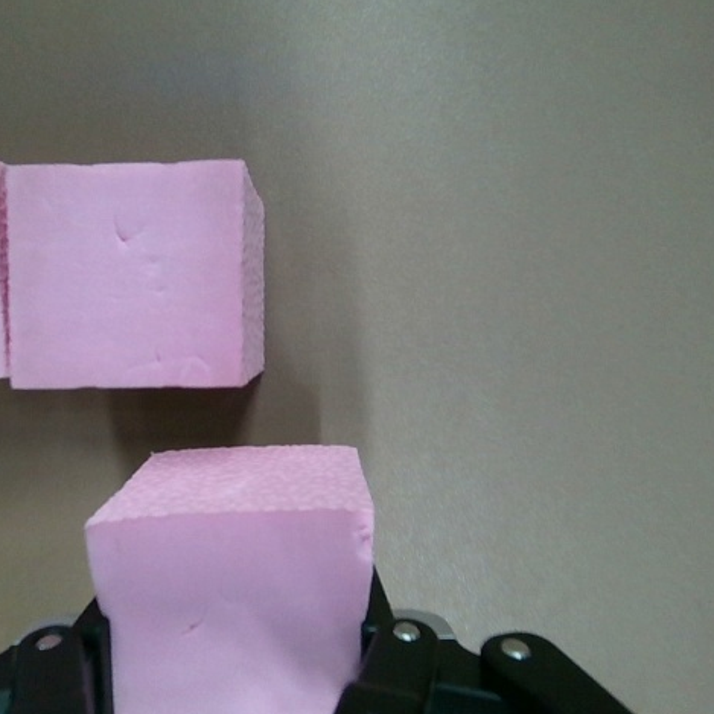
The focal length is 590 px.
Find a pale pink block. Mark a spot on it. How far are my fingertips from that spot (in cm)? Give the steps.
Where the fingertips would meet: pixel (247, 576), depth ~ 16.4 cm
Pale pink block: pixel (230, 553), depth ~ 12.0 cm
Ahead = object depth - fingertip depth = 12.0 - 16.4 = -4.4 cm
Right of the fingertips ~ -0.1 cm
Down from the fingertips ~ -2.1 cm
Total distance = sqrt(ahead**2 + right**2 + down**2) = sqrt((-4.4)**2 + (-0.1)**2 + (-2.1)**2) = 4.9 cm
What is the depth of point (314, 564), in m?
0.120
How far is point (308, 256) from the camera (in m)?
0.210
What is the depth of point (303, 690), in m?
0.125
